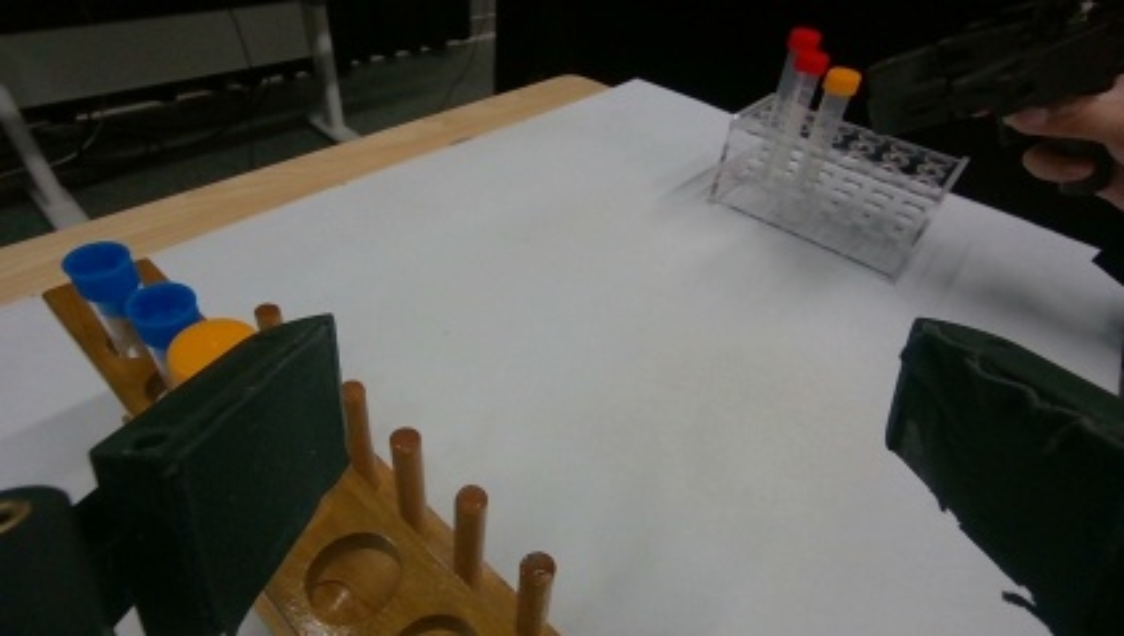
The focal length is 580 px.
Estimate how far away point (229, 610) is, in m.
0.064
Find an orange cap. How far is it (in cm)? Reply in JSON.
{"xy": [208, 337], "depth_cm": 14.0}
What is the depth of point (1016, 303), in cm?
40.7
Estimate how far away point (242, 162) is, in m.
1.646
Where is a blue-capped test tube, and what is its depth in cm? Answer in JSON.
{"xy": [99, 266], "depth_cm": 17.1}
